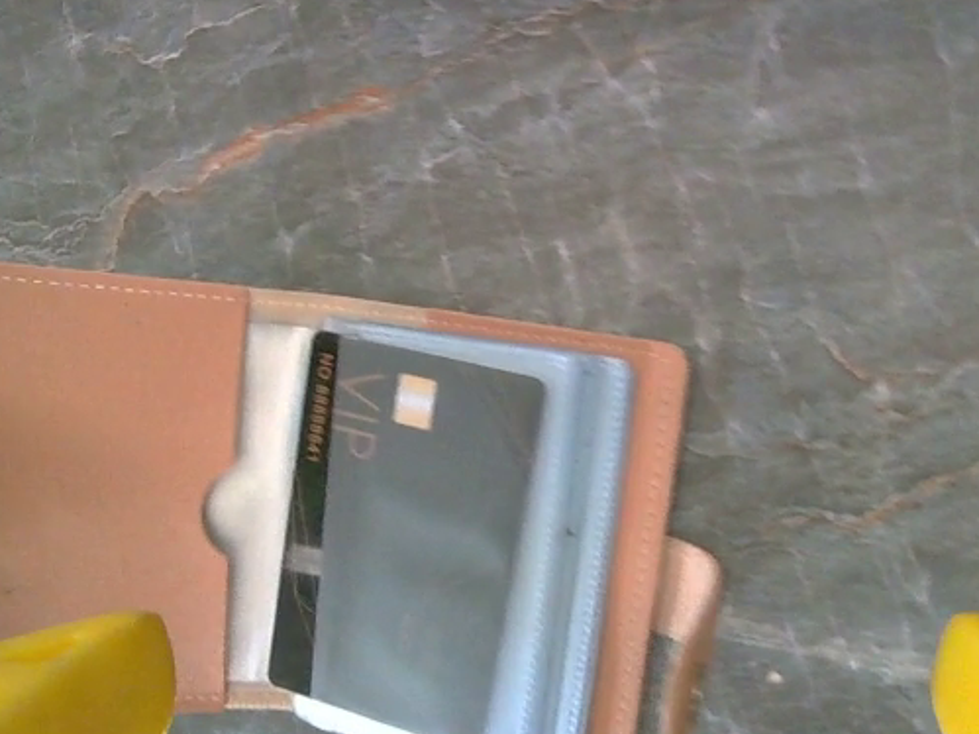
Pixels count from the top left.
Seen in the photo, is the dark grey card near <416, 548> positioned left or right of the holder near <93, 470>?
Right.
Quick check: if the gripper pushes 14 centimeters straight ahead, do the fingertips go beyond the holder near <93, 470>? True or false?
True.
